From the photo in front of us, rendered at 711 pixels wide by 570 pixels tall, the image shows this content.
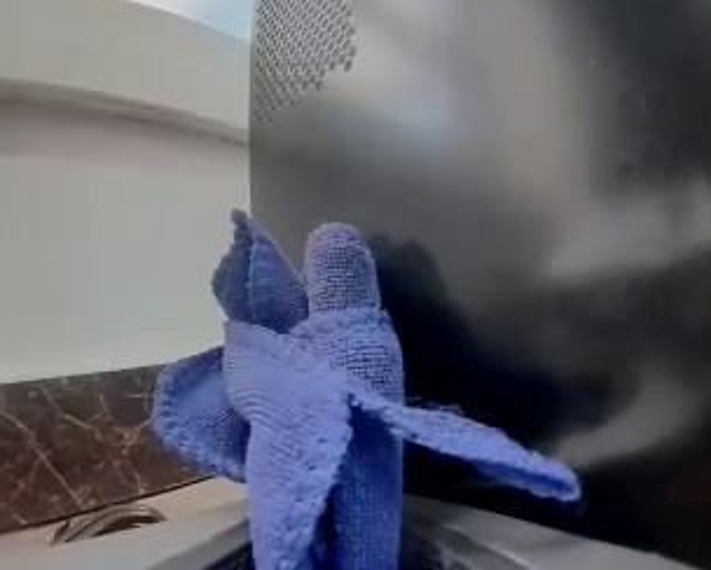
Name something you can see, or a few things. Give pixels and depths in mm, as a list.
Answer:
- blue cloth (316, 468): 64 mm

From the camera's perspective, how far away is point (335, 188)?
0.119 m

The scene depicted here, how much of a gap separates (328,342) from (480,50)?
8.3cm

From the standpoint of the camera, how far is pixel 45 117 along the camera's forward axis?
0.635 feet

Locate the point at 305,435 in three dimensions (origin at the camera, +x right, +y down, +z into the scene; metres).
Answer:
(-0.010, 0.031, 0.068)

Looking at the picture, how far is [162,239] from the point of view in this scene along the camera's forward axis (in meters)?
0.258

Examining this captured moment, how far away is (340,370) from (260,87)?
134 mm

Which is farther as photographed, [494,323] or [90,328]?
[90,328]

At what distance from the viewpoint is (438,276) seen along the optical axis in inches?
4.05

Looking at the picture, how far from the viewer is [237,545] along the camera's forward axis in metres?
0.064

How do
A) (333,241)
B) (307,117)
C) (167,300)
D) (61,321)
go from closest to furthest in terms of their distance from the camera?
1. (333,241)
2. (307,117)
3. (61,321)
4. (167,300)

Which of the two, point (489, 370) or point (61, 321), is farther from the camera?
point (61, 321)

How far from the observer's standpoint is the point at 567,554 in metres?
0.058

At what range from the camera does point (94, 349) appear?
21.1 cm

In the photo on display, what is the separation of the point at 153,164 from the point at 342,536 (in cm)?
29.2

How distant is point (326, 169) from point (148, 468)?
0.824 ft

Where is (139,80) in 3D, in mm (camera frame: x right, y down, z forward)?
(-160, -158, 224)

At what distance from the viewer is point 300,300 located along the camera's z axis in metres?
0.098
